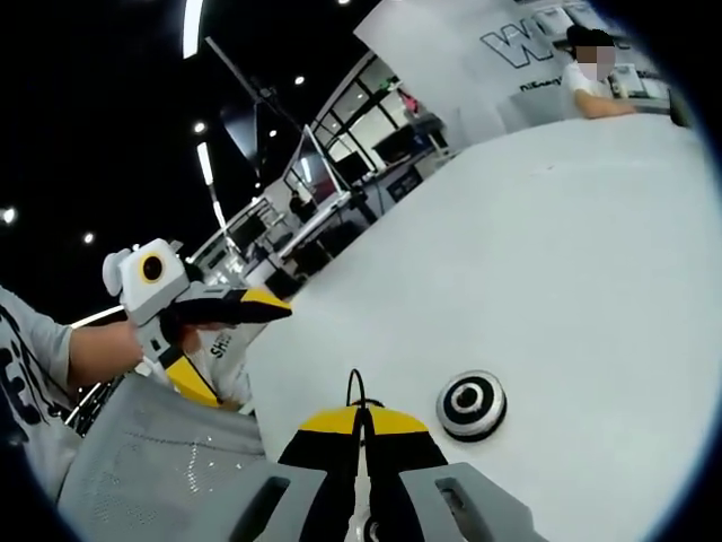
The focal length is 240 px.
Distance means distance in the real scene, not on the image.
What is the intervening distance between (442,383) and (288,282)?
326.7cm

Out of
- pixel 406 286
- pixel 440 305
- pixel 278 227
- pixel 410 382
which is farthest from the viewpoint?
pixel 278 227

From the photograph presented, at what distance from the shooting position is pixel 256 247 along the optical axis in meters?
3.10

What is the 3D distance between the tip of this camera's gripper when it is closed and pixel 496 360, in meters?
0.09

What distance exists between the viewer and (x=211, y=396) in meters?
0.11

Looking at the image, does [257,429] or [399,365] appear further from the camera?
[257,429]

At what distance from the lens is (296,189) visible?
4224mm

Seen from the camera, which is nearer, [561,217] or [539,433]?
[539,433]

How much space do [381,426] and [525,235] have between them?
0.775 feet

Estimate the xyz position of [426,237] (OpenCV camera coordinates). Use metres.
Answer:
(0.098, -0.076, 0.353)

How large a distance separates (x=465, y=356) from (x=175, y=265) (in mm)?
274

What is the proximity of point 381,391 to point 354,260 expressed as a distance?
1.084ft

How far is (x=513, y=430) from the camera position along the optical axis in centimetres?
9.4

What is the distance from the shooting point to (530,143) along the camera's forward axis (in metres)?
0.41

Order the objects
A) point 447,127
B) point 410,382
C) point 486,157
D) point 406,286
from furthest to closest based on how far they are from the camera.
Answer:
point 447,127 > point 486,157 > point 406,286 > point 410,382

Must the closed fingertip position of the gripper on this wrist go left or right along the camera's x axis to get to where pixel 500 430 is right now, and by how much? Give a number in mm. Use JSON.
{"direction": "right", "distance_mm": 73}

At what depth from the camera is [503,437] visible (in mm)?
95

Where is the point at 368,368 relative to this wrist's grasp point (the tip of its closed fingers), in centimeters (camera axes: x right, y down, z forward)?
(0.1, 1.4, 8.7)

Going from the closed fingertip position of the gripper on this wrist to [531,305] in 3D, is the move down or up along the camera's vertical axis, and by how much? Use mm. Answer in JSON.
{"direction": "up", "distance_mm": 48}

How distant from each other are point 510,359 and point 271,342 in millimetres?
396

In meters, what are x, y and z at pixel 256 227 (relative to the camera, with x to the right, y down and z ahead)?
(-1.402, -0.785, 2.853)

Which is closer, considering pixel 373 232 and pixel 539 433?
pixel 539 433

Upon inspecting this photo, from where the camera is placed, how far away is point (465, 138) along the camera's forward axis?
164.8cm

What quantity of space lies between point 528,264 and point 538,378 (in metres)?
0.11

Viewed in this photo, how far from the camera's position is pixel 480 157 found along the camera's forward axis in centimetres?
55.4

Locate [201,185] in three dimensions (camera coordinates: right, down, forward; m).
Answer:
(-2.379, -1.491, 2.686)

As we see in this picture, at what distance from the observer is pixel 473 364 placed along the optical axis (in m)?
0.15
